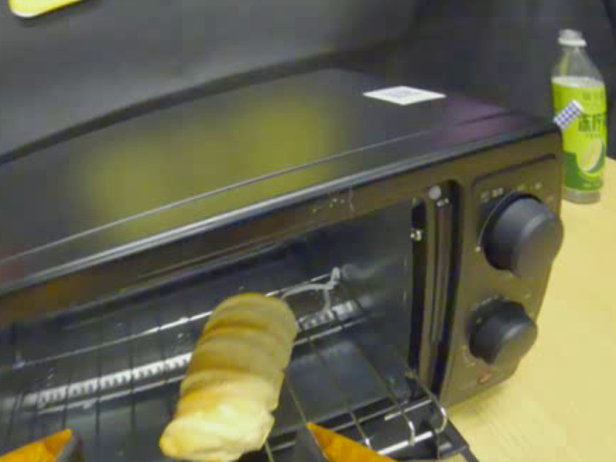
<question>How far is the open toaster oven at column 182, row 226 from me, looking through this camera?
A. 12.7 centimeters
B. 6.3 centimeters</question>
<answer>A</answer>
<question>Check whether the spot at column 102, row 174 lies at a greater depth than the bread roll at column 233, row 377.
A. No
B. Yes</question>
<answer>B</answer>
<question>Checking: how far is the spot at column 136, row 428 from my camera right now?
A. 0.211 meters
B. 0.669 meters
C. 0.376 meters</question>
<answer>A</answer>
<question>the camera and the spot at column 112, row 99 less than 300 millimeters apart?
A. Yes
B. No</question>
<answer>B</answer>
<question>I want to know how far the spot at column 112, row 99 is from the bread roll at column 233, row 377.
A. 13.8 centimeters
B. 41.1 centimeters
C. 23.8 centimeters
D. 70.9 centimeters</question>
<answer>B</answer>
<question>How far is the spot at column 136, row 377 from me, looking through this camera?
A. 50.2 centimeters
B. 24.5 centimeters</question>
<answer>B</answer>
